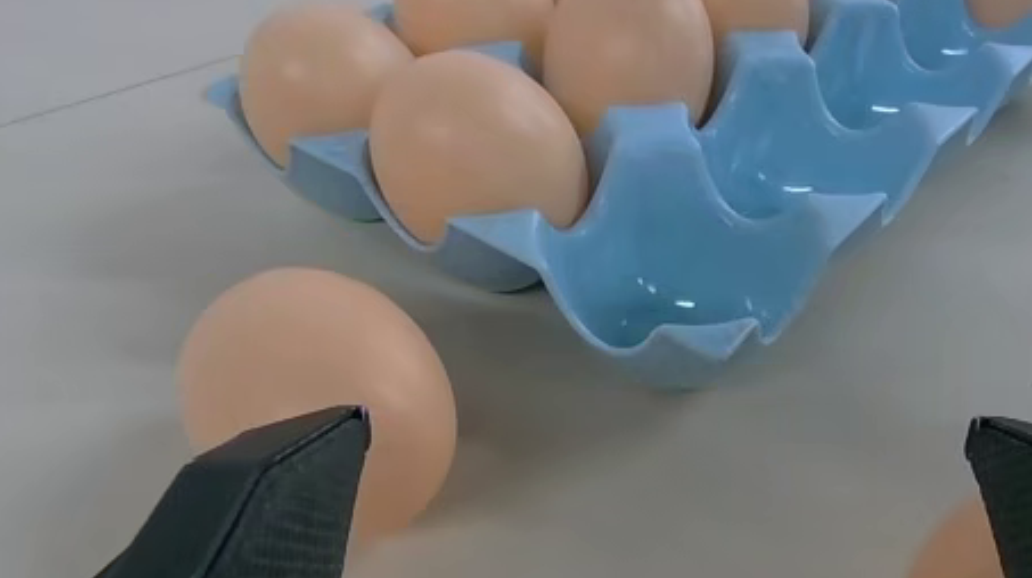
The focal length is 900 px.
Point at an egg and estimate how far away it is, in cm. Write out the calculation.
Position in the image: (297, 342)
Opposite edges: (199, 319), (450, 463)
Size in pixels = sqrt((450 - 199)**2 + (463 - 319)**2) = 289 px
Physical size ~ 4.2 cm
Distance = focal length * physical size / size in pixels = 900 * 4.2 / 289 = 13.1 cm
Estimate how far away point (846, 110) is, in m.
0.225
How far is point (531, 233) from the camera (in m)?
0.156
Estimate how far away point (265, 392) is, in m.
0.124
